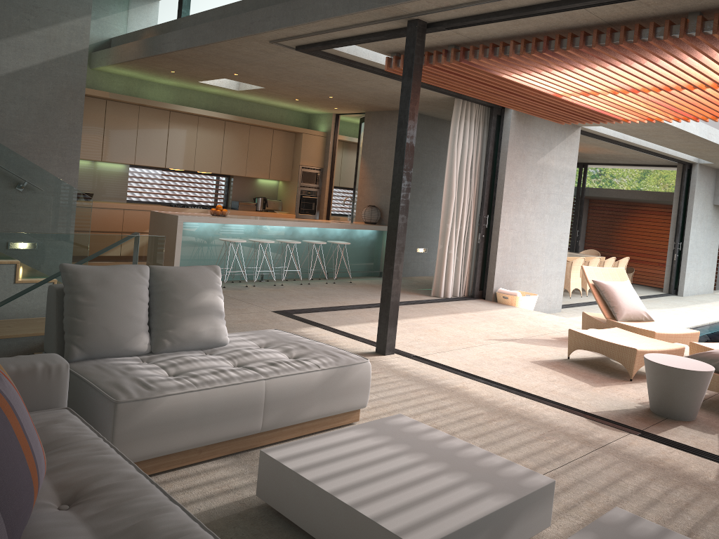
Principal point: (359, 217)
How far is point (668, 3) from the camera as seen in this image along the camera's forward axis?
4.41m

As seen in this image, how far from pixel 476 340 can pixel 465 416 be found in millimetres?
2501

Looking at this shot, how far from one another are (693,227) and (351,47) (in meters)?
11.9

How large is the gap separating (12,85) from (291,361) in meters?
5.00

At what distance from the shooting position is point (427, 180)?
11412 mm

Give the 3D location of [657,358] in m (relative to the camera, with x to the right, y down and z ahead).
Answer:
(2.24, 1.06, 4.66)

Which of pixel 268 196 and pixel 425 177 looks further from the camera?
pixel 268 196

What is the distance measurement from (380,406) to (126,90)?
310 inches

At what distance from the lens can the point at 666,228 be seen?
1976 centimetres

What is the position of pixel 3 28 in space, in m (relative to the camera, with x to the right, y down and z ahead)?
(-3.72, -1.97, 6.47)

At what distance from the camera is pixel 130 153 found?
9.85m

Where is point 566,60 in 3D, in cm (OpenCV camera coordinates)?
(188, -142, 561)

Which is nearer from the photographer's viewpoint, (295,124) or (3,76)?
(3,76)

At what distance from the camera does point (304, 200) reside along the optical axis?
1209cm

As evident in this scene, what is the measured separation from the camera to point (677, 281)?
15.4 meters

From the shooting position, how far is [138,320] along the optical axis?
133 inches

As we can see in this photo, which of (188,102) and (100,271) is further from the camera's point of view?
(188,102)

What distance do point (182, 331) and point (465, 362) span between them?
2.90 metres

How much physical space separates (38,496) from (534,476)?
191cm

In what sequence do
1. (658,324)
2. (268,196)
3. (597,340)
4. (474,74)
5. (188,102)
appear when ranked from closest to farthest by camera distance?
(597,340) < (474,74) < (658,324) < (188,102) < (268,196)

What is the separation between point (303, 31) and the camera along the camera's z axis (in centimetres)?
615

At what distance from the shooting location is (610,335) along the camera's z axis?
6.07 metres

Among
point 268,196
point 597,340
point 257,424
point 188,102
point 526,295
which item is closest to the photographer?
point 257,424
